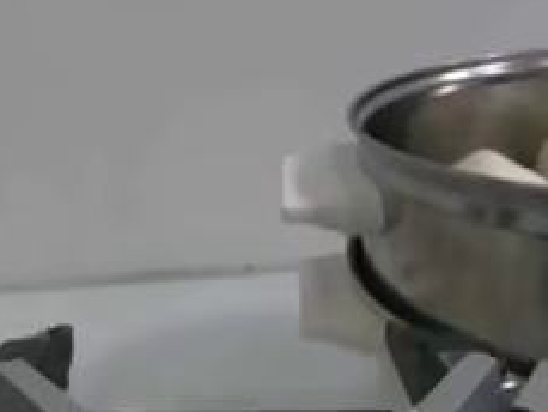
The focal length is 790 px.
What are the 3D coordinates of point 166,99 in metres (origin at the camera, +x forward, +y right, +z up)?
(0.686, -0.096, 0.094)

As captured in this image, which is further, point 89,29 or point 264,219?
point 264,219

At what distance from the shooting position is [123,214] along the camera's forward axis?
72.2 cm

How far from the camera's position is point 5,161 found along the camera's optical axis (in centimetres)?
69.8

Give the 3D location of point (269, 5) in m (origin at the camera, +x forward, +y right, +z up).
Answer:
(0.662, -0.005, 0.170)

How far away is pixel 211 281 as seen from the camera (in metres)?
0.732

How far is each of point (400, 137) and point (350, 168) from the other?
0.277 ft

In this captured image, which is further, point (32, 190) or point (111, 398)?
point (32, 190)

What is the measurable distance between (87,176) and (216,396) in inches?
10.01

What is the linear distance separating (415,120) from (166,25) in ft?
0.948

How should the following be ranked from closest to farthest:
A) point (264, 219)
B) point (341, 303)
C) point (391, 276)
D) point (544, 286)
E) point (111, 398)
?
1. point (544, 286)
2. point (391, 276)
3. point (341, 303)
4. point (111, 398)
5. point (264, 219)

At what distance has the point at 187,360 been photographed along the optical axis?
604 mm

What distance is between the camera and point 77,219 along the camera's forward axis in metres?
0.722

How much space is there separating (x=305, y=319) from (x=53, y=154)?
391mm

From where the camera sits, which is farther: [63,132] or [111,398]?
[63,132]

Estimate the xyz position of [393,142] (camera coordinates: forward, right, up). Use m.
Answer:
(0.434, 0.063, 0.035)

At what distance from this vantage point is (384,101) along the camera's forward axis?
42.9cm

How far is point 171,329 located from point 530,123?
0.328 meters

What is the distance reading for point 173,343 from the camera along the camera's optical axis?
628 mm

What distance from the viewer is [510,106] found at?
0.487 metres

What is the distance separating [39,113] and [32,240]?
12.4 centimetres

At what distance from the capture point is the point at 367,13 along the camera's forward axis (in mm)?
668

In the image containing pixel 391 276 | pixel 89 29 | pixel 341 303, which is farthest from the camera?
pixel 89 29
